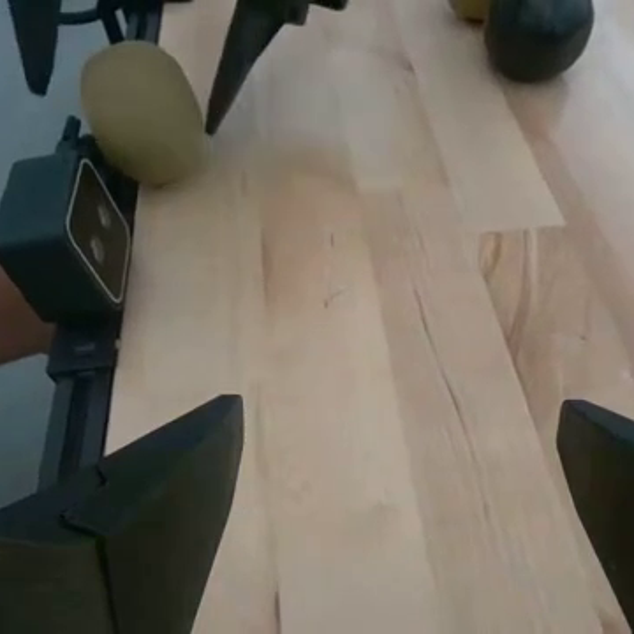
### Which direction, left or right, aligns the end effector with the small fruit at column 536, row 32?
right

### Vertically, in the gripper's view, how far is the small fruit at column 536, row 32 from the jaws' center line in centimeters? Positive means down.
-9.3

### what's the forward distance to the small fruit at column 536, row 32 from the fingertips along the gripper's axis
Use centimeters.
23.8

